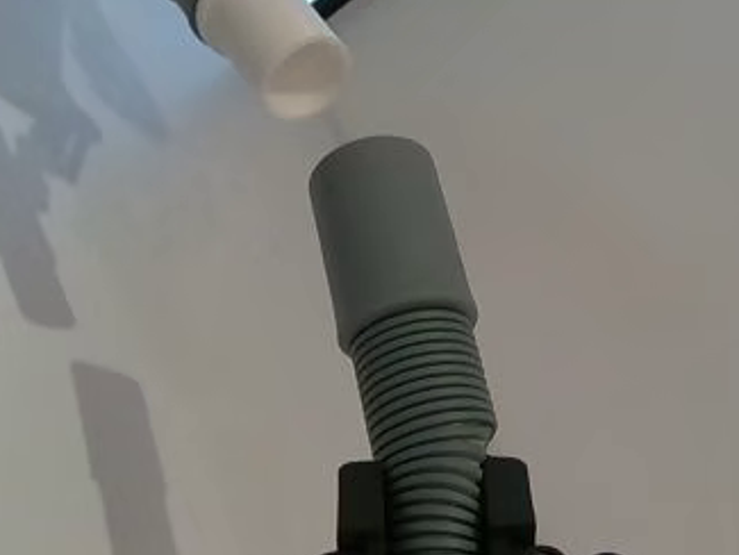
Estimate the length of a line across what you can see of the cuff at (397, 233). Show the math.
Physical span ≈ 2.8 cm
Opposite edges: (322, 251), (450, 221)
Apparent span = sqrt((450 - 322)^2 + (251 - 221)^2) = 131 px
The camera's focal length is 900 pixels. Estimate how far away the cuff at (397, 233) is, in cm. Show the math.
Depth = focal length * physical span / apparent span = 900 * 2.8 / 131 = 19.2 cm
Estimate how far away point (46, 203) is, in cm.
38.5
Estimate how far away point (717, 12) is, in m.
1.030
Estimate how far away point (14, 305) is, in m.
0.319
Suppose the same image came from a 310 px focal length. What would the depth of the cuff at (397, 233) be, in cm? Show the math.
Depth = focal length * physical span / apparent span = 310 * 2.8 / 131 = 6.6 cm
